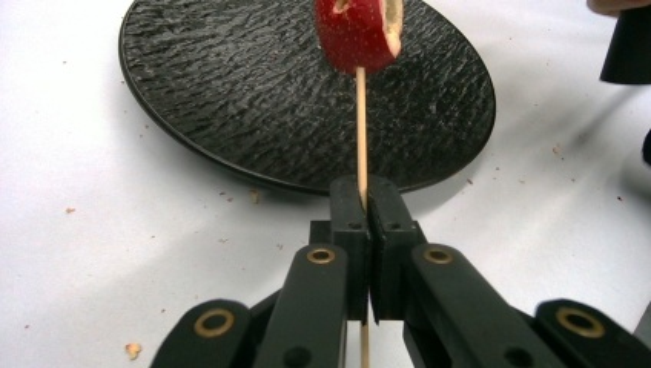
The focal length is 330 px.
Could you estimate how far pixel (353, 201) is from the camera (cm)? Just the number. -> 9.0
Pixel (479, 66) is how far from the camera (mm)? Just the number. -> 211
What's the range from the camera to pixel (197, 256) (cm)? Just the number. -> 13.0
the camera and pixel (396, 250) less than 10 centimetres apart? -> Yes
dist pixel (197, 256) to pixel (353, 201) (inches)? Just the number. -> 2.9
